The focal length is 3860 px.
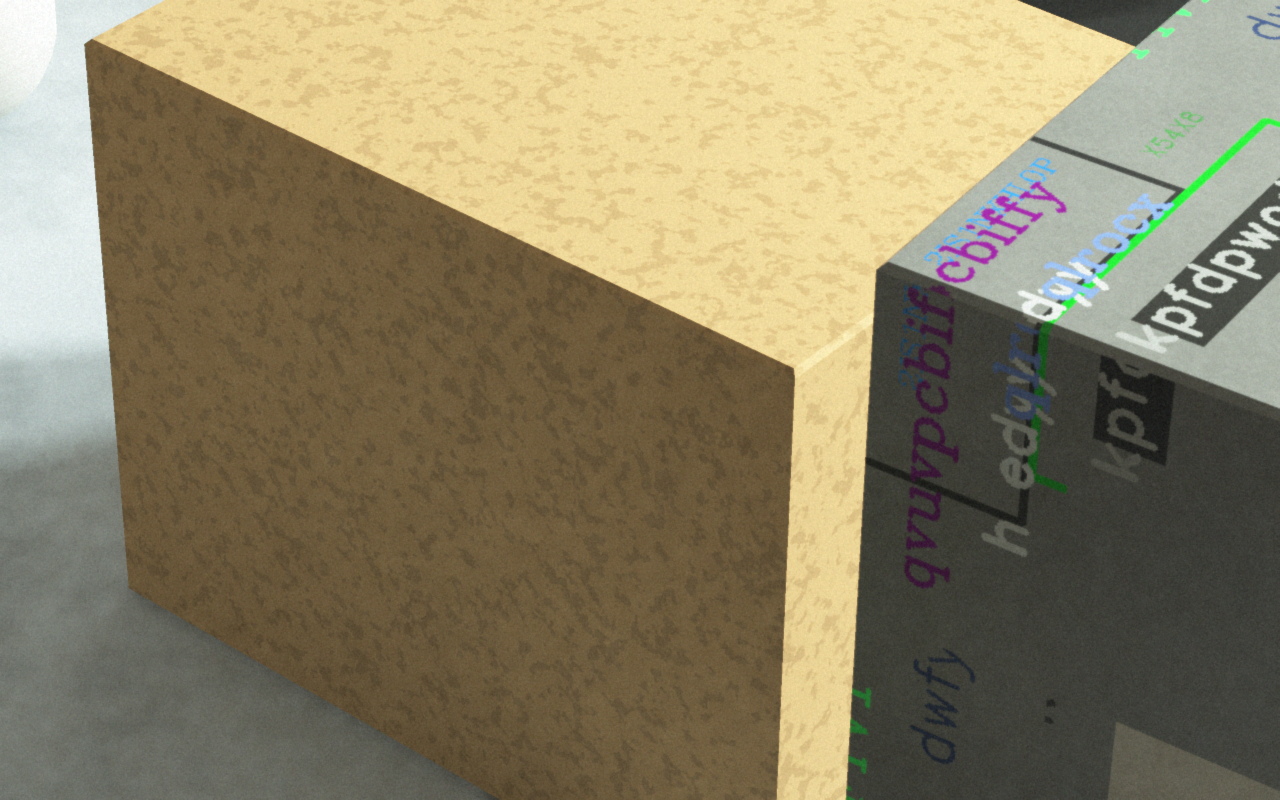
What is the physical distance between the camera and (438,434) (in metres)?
0.528

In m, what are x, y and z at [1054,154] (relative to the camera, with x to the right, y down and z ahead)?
(0.041, -0.024, 0.379)

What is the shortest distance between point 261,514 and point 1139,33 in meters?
0.253

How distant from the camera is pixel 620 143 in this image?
1.703 feet

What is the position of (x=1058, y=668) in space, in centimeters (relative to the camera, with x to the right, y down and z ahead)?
(4.1, 2.6, 37.5)

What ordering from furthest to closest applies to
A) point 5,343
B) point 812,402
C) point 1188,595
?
point 5,343 > point 812,402 > point 1188,595

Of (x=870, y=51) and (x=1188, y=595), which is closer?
(x=1188, y=595)

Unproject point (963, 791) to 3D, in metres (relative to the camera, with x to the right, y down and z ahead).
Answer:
(0.033, 0.040, 0.391)

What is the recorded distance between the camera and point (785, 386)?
478mm

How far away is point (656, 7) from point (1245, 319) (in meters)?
0.206

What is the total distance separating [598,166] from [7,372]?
16.7 cm

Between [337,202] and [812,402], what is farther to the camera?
[337,202]

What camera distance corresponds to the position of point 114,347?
0.569m

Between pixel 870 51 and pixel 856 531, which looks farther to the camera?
pixel 870 51

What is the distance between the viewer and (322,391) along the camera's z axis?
54.1cm

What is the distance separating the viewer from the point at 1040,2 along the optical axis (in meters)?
0.756

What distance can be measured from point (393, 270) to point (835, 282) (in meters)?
0.064

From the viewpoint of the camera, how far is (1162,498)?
356 millimetres

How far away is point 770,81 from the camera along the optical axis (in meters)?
0.533

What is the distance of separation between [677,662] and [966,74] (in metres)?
0.092

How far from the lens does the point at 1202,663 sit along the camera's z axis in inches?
14.31

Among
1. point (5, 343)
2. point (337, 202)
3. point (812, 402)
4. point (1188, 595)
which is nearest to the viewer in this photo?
point (1188, 595)

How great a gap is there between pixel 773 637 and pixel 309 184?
0.291 feet
